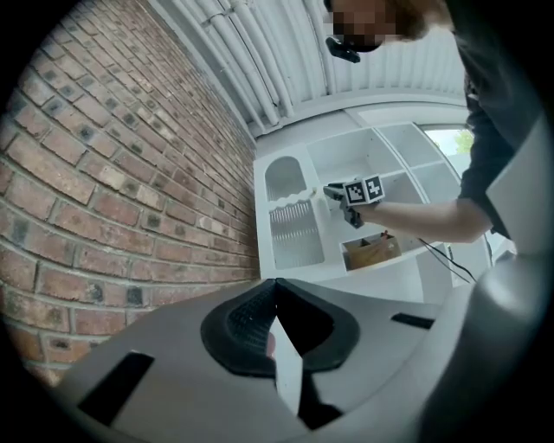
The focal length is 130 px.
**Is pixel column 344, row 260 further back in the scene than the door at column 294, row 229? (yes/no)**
no

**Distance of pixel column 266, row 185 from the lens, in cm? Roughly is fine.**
It's about 61 cm away.

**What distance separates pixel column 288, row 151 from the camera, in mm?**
Approximately 631 mm.

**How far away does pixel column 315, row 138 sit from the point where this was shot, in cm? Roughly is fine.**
Roughly 110 cm.

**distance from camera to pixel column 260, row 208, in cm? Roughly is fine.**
Approximately 57 cm.

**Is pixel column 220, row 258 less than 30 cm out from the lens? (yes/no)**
no

